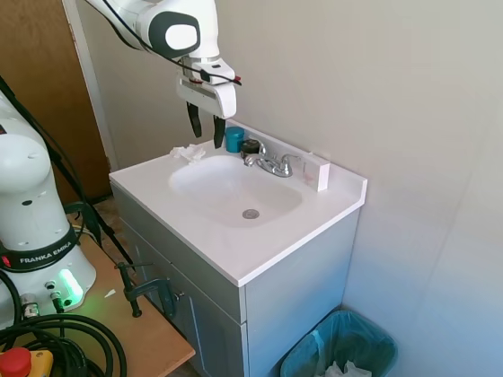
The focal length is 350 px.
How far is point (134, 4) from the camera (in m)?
0.705
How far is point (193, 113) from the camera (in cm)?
90.6
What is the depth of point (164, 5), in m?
0.672
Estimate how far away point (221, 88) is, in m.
0.776
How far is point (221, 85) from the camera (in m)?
0.778
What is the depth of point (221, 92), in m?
0.777
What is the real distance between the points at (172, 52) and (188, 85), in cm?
16.3
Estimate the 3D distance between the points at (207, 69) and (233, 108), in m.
0.099
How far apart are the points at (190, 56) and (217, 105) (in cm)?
11.6
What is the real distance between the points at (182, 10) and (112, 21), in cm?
15.5
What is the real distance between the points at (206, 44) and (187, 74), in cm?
8.2
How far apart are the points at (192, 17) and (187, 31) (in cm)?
3.1
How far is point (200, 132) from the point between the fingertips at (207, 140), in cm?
4.1
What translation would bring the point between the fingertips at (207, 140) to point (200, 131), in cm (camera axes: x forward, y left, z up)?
1.9, 2.4, 2.8
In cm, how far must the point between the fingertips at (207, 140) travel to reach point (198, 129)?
4.3
